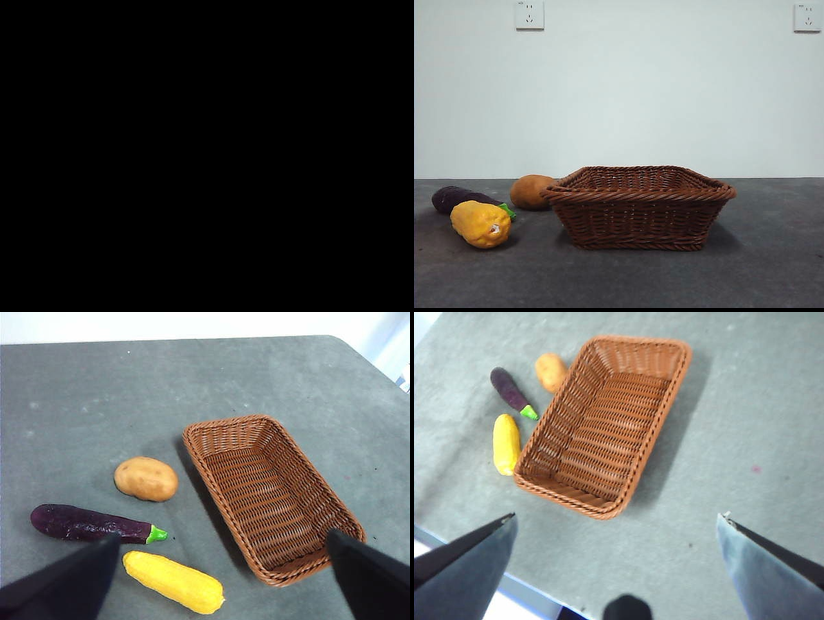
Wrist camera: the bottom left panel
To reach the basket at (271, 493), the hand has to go right.
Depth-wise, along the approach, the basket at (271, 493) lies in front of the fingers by 0.380 m.
